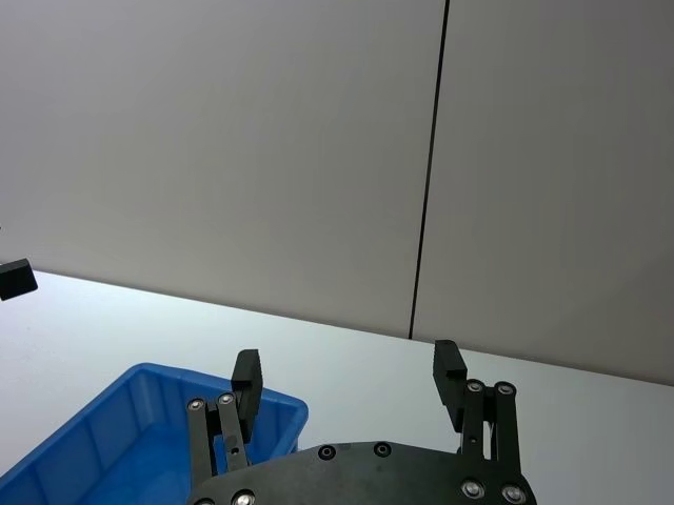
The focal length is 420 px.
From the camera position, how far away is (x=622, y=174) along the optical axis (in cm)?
42.7

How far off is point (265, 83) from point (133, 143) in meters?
0.225

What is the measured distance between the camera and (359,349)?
1.776 feet

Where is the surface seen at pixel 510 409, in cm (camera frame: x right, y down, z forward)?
(5.8, 5.2, 13.6)

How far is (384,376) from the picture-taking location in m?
0.497

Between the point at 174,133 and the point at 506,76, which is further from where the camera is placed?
the point at 174,133

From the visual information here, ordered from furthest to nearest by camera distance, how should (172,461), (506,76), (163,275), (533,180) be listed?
1. (163,275)
2. (533,180)
3. (506,76)
4. (172,461)

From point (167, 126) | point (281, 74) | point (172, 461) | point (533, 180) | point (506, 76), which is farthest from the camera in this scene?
point (167, 126)

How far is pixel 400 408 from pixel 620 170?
340 mm

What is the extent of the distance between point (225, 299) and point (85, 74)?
37.1 cm

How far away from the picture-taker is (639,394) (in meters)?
0.474

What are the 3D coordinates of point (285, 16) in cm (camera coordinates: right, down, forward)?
(-5.6, -27.1, 47.0)

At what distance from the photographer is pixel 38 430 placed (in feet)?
1.361

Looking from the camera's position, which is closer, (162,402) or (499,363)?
(162,402)

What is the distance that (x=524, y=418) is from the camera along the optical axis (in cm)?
43.7

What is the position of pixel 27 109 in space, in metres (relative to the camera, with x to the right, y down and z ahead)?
(-0.455, -0.213, 0.609)

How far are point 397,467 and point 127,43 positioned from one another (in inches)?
24.12

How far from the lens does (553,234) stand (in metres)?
0.470

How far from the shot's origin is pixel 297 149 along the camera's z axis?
52.3cm

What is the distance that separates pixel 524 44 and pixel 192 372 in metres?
0.457

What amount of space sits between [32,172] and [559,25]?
2.460ft

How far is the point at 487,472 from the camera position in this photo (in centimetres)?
9.6

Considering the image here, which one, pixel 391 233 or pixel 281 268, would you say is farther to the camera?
pixel 281 268
